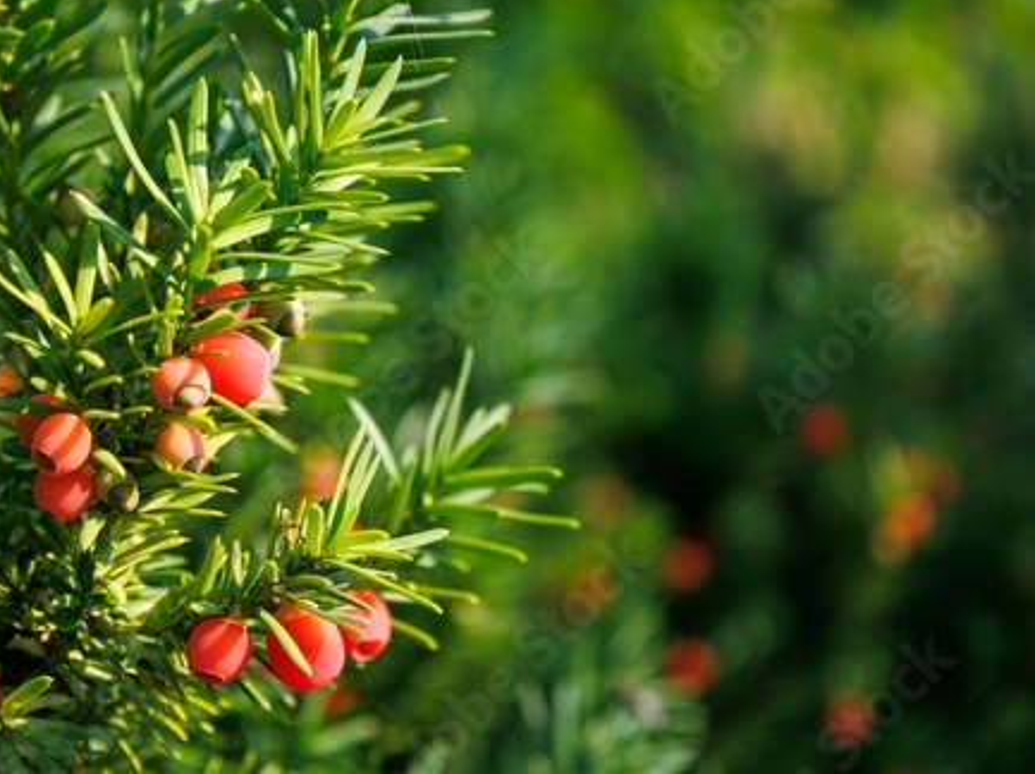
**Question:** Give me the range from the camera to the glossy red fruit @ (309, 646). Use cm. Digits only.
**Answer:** 28

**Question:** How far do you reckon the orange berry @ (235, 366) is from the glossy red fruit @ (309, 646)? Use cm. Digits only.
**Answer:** 4

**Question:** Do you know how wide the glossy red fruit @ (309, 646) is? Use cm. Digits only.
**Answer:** 1

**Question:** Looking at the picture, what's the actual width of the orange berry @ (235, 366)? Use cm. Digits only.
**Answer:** 1

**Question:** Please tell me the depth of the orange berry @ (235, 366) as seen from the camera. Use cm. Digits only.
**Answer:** 27

